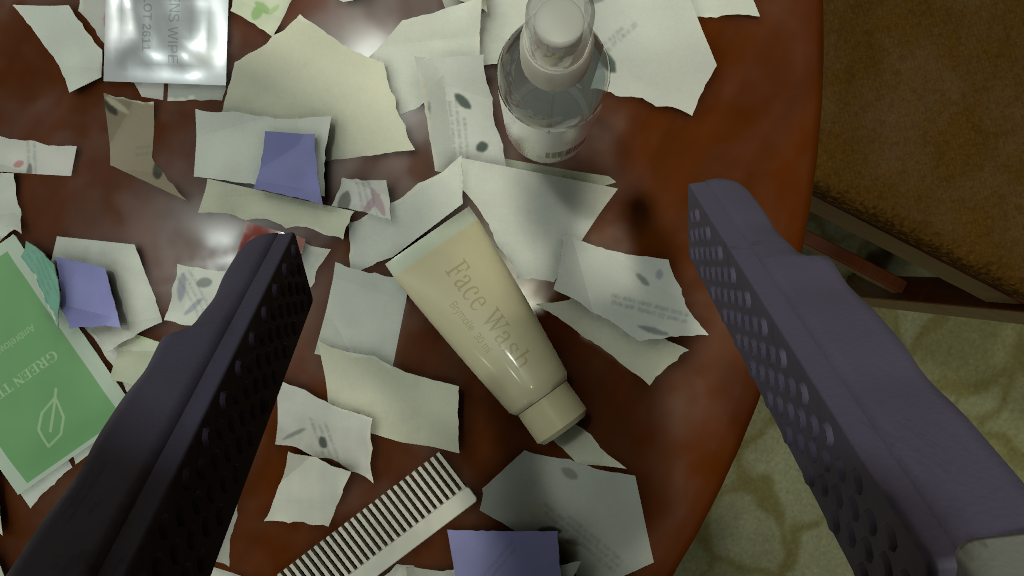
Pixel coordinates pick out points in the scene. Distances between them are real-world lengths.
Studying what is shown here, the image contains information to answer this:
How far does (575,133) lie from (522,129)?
1.8 centimetres

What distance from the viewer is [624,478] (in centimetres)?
34.4

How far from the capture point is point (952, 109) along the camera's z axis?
2.035ft

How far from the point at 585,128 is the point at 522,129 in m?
0.022

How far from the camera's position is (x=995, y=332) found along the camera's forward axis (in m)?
1.092

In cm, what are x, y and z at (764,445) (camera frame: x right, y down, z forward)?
(35.0, 21.8, 110.4)

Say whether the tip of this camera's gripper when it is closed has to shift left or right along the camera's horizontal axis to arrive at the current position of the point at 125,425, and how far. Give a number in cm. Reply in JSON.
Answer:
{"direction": "left", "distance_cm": 5.0}

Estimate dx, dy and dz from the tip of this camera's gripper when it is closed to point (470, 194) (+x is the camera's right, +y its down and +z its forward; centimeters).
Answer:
(-1.4, -3.1, 17.3)

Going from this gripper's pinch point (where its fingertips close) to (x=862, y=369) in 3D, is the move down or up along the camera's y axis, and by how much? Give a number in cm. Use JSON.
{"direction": "down", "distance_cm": 2.0}

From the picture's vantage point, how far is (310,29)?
34.3 centimetres

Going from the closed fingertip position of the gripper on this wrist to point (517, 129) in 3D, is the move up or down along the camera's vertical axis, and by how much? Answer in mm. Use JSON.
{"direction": "up", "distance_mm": 47}

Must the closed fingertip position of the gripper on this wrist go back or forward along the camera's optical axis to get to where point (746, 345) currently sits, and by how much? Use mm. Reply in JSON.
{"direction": "back", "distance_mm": 38}

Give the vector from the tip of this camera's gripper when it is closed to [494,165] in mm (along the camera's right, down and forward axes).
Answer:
(-4, -43, 170)

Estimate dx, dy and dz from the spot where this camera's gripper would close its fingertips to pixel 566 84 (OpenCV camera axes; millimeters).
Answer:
(19, -50, 64)

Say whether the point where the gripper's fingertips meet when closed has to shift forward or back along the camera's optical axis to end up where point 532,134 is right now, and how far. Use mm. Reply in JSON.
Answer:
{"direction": "forward", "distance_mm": 106}

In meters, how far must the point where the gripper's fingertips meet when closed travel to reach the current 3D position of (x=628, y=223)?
0.186

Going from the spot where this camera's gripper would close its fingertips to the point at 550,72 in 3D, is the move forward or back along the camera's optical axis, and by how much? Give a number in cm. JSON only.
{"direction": "forward", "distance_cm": 5.3}

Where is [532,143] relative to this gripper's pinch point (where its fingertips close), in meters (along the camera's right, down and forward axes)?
(0.011, -0.044, 0.126)

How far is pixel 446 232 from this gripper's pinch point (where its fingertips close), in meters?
0.178

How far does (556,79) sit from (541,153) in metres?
0.089
